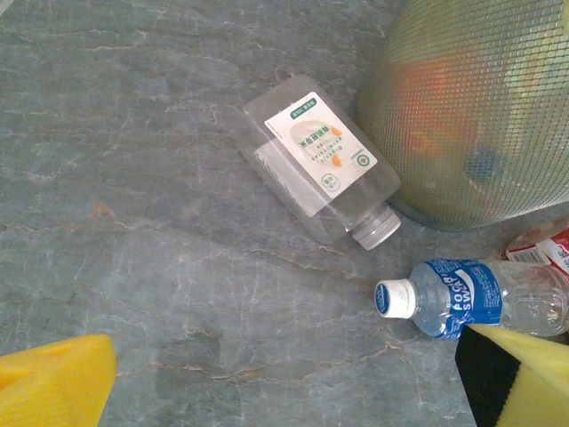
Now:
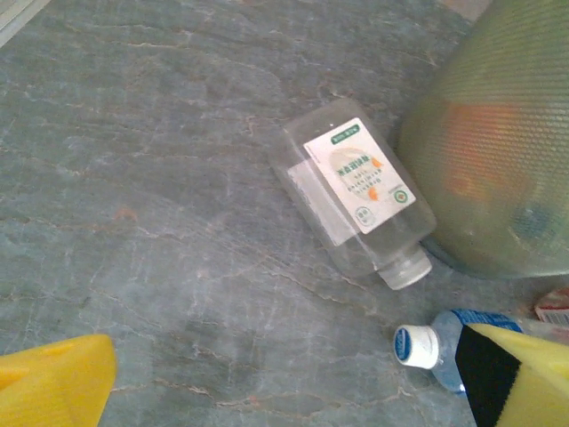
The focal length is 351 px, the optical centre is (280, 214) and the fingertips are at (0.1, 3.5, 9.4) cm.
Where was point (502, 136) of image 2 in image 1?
[443, 86]
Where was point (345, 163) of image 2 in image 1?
[306, 135]
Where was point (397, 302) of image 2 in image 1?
[375, 263]
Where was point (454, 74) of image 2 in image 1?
[395, 36]
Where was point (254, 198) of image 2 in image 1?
[225, 181]
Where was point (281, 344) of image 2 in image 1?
[267, 316]
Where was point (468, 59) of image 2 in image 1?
[404, 19]
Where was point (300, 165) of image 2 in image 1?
[263, 143]
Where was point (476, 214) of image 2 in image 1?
[434, 166]
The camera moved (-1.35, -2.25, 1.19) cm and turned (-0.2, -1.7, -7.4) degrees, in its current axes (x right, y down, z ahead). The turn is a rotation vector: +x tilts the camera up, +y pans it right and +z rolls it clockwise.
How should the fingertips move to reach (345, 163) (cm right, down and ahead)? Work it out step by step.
Same point in image 1: (306, 135)
Lens distortion: small
Without the rotation = (306, 135) rotated by (0.2, 1.7, 7.4) degrees = (327, 138)
Disparity in y = 138 - 163 = -25 px
Pixels from centre = 138 - 214 = -76 px
Depth = (focal length × move down - pixels from centre × move ahead) / disparity = (351 × (-2.25) - (-76) × 1.19) / (-25) = (-789.75 - (-90.44)) / (-25) = -699.31 / (-25) = 28.0 cm
Right of the camera = (x - centre x) × depth / focal length = (345 - 280) × 28.0 / 351 = 5.2 cm
Down from the camera = (y - centre y) × depth / focal length = (163 - 214) × 28.0 / 351 = -4.1 cm
Offset = (right, down, depth) - fingertips = (5.2, -4.1, 28.0) - (0.1, 3.5, 9.4) = (5.1, -7.6, 18.6) cm
Between the fingers? no
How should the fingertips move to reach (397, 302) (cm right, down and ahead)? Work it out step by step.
Same point in image 1: (375, 263)
Lens distortion: small
Without the rotation = (375, 263) rotated by (0.2, 1.7, 7.4) degrees = (379, 275)
Disparity in y = 275 - 302 = -27 px
Pixels from centre = 275 - 214 = 61 px
Depth = (focal length × move down - pixels from centre × move ahead) / disparity = (351 × (-2.25) - 61 × 1.19) / (-27) = (-789.75 - 72.59) / (-27) = -862.34 / (-27) = 31.9 cm
Right of the camera ≈ 10.8 cm
Down from the camera ≈ 8.1 cm
Offset = (right, down, depth) - fingertips = (10.8, 8.1, 31.9) - (0.1, 3.5, 9.4) = (10.7, 4.6, 22.5) cm
Between the fingers? no
